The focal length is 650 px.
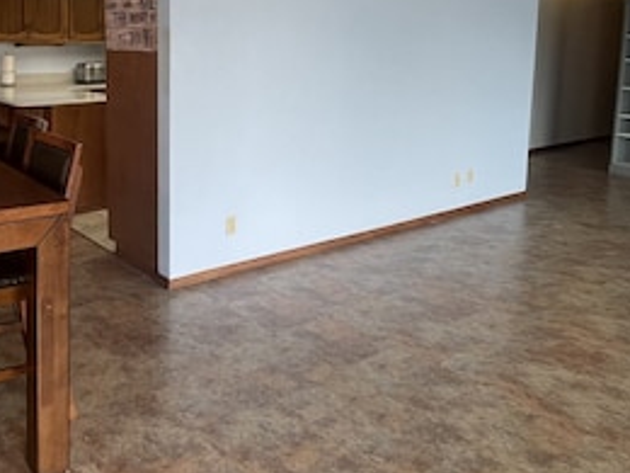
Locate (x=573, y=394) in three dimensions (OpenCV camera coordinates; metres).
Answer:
(0.95, 0.57, 3.12)

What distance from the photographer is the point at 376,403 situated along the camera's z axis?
285cm

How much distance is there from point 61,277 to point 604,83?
28.8ft

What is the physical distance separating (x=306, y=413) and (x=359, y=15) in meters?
2.63

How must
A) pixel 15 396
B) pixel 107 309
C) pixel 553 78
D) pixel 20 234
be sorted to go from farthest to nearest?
pixel 553 78
pixel 107 309
pixel 15 396
pixel 20 234

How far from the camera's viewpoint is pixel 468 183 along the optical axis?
5674 mm

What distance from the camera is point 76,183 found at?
2.10 m

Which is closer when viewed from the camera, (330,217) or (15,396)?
(15,396)

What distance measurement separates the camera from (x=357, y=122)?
4.50 meters

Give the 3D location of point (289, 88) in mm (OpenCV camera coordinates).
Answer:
(-166, -911, 3964)

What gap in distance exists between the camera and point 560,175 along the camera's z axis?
7403 millimetres

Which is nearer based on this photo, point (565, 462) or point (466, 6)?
point (565, 462)

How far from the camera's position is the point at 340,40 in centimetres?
419

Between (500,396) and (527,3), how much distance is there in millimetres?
3785

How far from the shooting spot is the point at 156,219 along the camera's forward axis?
3621 millimetres

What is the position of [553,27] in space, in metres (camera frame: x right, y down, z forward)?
(2.66, -2.50, 8.19)

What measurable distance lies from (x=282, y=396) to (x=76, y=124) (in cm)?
275

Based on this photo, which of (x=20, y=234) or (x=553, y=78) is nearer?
(x=20, y=234)

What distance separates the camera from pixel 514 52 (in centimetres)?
569

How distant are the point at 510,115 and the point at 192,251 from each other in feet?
10.9

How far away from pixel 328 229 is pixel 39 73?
336 cm

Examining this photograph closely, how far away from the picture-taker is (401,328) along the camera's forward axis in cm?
353

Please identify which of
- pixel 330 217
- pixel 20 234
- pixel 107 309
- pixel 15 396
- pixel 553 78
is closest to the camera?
pixel 20 234
